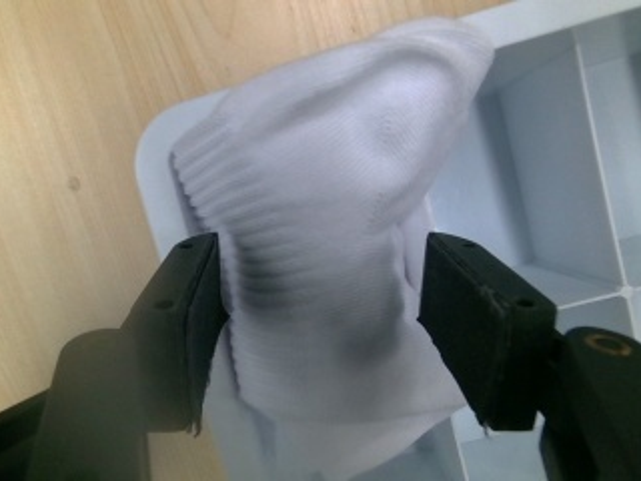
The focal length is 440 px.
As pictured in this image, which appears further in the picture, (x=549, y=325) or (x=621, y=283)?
(x=621, y=283)

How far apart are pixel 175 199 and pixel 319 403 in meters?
0.058

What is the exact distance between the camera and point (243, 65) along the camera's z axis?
18.1 cm

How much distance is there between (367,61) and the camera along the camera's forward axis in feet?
0.264

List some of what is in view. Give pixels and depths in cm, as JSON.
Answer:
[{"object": "white sock", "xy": [331, 249], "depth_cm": 8.8}]

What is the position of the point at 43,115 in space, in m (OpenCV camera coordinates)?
(-0.123, -0.055, 0.181)

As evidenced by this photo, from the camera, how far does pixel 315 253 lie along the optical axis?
0.291 feet

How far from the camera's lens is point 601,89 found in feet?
0.612

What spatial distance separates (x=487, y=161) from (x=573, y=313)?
0.067m

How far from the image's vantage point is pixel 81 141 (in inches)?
7.21

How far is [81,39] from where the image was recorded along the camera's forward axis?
0.179m

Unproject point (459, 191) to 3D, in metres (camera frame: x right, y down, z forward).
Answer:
(0.058, -0.021, 0.190)

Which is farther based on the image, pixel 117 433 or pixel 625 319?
pixel 625 319

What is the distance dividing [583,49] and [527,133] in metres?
0.034

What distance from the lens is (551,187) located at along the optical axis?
0.537 ft

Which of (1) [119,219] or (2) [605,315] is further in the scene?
(1) [119,219]

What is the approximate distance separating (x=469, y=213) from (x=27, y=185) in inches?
7.70

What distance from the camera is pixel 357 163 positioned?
8.4 centimetres
